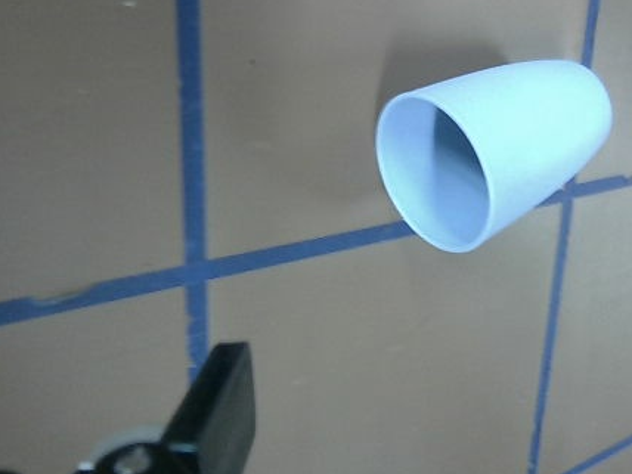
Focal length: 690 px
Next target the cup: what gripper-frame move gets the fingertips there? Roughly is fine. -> Right by 2 cm; up by 3 cm; forward by 14 cm.
